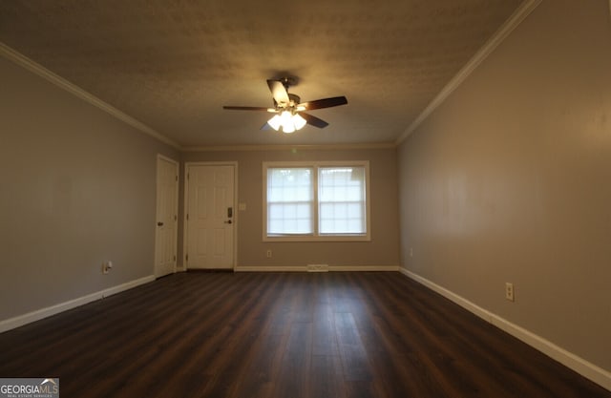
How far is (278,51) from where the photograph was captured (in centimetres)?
245

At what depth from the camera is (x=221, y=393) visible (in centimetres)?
149

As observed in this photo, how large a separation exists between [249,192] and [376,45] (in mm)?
3642

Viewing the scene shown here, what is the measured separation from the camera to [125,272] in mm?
3852

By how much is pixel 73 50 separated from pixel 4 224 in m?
1.59

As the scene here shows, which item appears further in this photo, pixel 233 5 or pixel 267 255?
pixel 267 255

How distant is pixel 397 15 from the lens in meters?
2.04

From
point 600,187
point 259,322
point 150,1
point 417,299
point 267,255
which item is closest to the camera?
point 600,187

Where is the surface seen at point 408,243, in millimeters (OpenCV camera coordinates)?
(1722, 753, 4723)

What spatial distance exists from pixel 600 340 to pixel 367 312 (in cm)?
166

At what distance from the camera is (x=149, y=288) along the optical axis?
12.8 ft

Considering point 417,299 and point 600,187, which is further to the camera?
point 417,299

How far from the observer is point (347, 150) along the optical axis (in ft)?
17.7

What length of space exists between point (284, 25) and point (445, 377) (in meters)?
2.60

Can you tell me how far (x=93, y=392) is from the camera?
4.91 feet

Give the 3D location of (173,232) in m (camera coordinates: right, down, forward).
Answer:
(-2.44, 0.62, 5.19)

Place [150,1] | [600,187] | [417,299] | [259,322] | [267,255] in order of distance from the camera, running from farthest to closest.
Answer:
[267,255]
[417,299]
[259,322]
[150,1]
[600,187]

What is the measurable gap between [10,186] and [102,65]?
1333 millimetres

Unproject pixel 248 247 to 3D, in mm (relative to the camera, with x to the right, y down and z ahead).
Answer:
(-1070, 917, 5301)

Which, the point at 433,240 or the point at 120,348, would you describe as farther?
the point at 433,240

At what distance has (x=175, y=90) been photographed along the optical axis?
316 centimetres

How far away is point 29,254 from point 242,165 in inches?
132

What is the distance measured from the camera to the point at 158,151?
4.73 m
